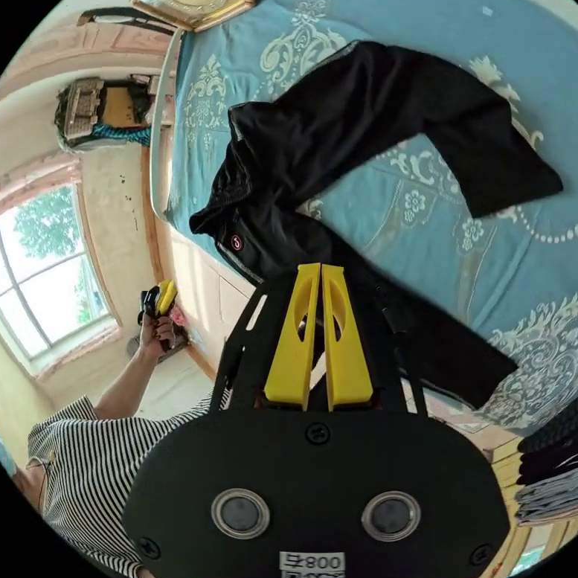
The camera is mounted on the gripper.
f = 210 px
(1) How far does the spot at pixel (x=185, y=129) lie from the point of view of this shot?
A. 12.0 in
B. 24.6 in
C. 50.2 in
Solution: B. 24.6 in
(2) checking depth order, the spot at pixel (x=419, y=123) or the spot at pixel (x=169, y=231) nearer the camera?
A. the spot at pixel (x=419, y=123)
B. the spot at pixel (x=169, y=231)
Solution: A. the spot at pixel (x=419, y=123)
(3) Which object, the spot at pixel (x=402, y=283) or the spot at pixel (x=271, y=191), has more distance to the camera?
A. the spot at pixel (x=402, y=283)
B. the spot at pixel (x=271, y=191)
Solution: B. the spot at pixel (x=271, y=191)
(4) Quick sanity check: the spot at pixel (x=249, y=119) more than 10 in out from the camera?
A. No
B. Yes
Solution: B. Yes
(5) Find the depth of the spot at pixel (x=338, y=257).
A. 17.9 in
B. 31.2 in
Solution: A. 17.9 in
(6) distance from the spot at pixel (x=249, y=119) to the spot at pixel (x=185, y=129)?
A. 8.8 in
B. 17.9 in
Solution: B. 17.9 in
